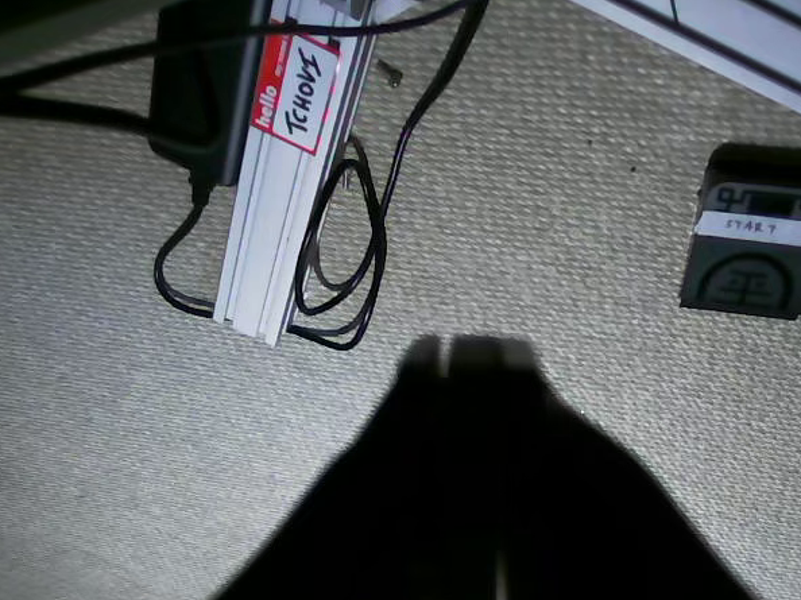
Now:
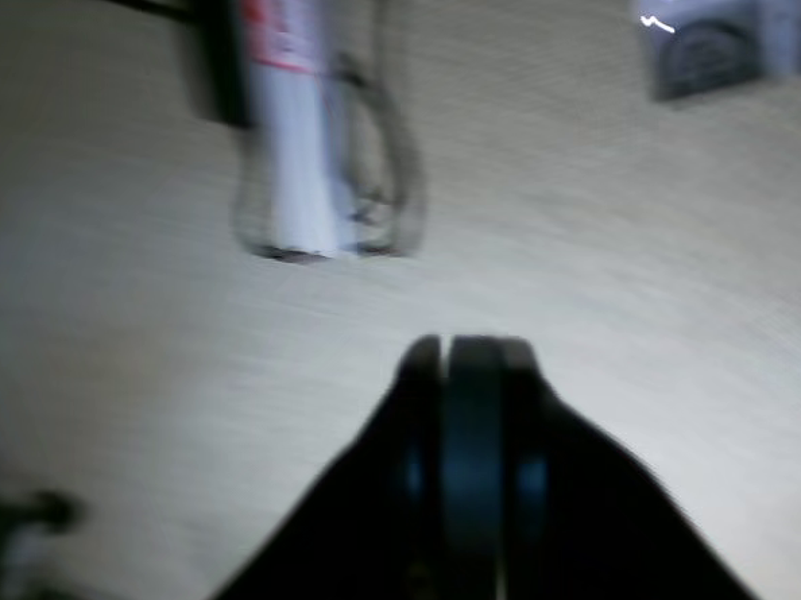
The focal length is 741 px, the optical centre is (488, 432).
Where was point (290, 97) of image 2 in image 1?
[281, 169]
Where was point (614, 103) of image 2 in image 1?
[638, 287]
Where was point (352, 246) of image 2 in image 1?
[290, 326]
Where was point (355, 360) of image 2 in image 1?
[248, 435]
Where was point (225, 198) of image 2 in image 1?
[143, 227]
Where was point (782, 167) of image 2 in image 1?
[773, 395]
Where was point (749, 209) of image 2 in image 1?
[726, 420]
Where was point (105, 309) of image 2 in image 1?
out of view
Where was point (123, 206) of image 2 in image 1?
out of view
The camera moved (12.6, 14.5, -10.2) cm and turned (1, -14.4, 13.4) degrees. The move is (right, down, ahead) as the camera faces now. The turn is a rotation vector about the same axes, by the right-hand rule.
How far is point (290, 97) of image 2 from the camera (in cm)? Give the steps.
In image 1: (281, 169)
Lens distortion: small
Without the rotation = (281, 169) rotated by (-1, 14.4, -13.4) degrees = (421, 226)
Disparity in x = 421 - 290 = 131 px
Pixels from centre = 421 - 488 = -67 px
Depth = (focal length · move right - pixels from centre · move ahead) / disparity = (741 · 12.6 - (-67) · (-10.2)) / 131 = (9336.6 - 683.4) / 131 = 8653.2 / 131 = 66.1 cm
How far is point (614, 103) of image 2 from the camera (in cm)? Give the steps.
In image 1: (638, 287)
Lens distortion: small
Without the rotation = (638, 287) rotated by (-1, 14.4, -13.4) degrees = (803, 233)
Disparity in x = 803 - 614 = 189 px
Pixels from centre = 803 - 488 = 315 px
Depth = (focal length · move right - pixels from centre · move ahead) / disparity = (741 · 12.6 - 315 · (-10.2)) / 189 = (9336.6 - (-3213)) / 189 = 12549.6 / 189 = 66.4 cm
